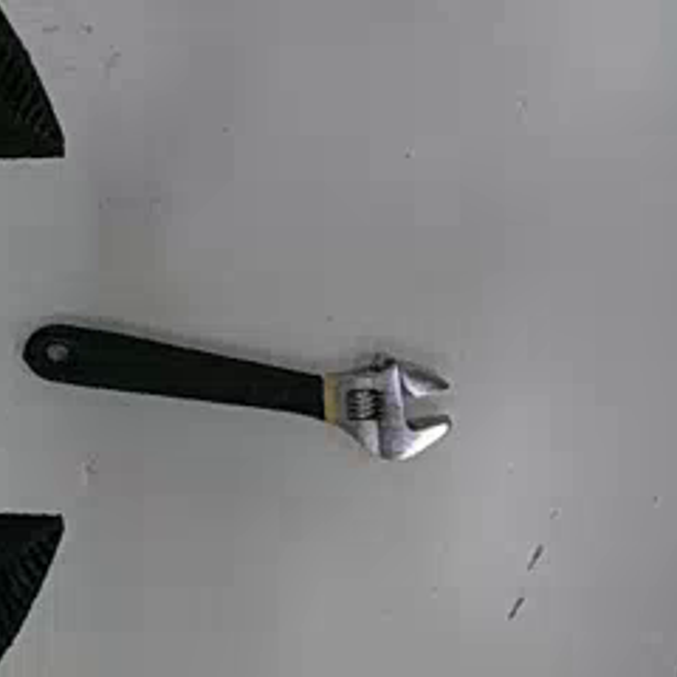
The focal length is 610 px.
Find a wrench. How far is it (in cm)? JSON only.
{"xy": [88, 359], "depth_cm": 25.2}
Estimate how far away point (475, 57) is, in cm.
24.8
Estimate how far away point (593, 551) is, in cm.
36.0
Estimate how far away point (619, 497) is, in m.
0.349
